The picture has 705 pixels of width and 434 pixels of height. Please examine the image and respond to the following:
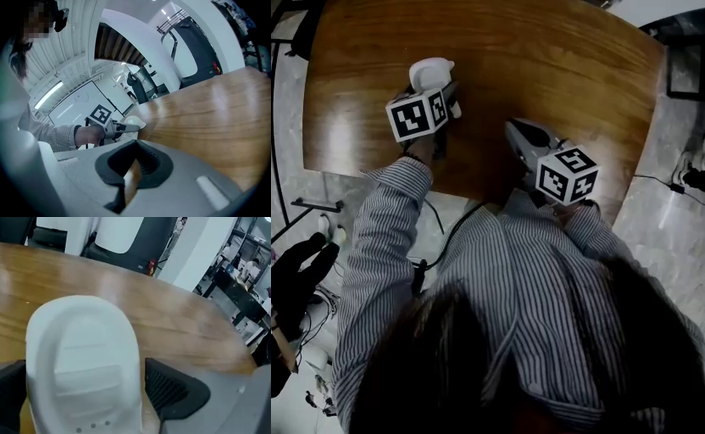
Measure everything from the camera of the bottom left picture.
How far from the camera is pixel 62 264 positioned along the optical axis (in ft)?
0.786

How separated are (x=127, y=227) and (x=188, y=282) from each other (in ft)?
2.308

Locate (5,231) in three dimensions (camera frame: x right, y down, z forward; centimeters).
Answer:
(-59.3, -45.7, 25.0)

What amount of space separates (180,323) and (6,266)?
419mm

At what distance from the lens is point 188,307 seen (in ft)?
1.272

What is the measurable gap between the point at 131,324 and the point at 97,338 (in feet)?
0.399

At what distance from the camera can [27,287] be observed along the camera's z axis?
148 millimetres

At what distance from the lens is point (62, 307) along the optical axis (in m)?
0.080

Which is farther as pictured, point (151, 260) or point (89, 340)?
point (151, 260)

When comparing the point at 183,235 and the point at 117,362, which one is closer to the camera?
the point at 117,362

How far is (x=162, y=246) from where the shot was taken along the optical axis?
109.3 centimetres

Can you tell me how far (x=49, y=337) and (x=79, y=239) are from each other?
43.53 inches

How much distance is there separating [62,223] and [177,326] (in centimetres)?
166.8

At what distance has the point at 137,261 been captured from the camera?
113.1 centimetres

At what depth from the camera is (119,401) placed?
10.3 cm

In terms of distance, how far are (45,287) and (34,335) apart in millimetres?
152

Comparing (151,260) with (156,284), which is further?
(151,260)

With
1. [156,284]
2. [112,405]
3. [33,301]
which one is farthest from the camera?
[156,284]

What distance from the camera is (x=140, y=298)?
0.953 feet

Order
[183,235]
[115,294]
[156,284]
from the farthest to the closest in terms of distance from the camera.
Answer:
1. [183,235]
2. [156,284]
3. [115,294]

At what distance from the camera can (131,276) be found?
355 mm

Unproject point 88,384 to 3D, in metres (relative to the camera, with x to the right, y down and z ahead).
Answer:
(-0.034, 0.048, 0.090)

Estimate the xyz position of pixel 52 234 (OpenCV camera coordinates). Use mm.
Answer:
(-957, -1148, 1012)
